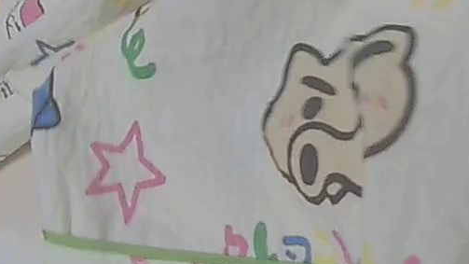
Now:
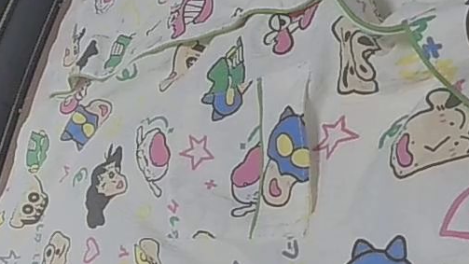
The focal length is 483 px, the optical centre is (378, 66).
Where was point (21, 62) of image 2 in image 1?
out of view
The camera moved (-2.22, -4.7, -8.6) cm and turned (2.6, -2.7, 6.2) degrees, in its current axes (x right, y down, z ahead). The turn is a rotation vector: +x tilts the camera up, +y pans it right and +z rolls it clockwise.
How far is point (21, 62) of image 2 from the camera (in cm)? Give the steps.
Same point in image 1: out of view, so can't triangulate
Depth by eye: about 168.0 cm
